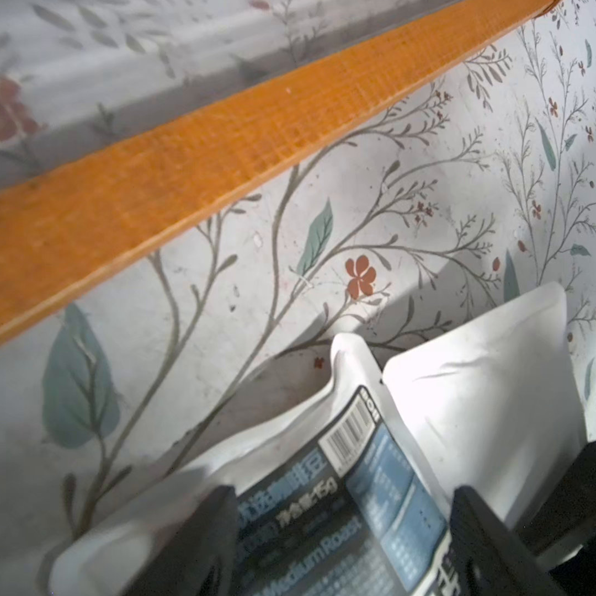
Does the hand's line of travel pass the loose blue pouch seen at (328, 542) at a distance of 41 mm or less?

yes

